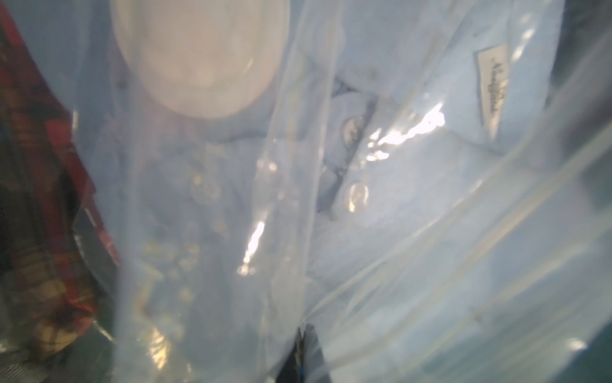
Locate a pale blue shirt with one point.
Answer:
(397, 199)

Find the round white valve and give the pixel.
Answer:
(198, 56)

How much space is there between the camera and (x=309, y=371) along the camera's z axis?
0.067 metres
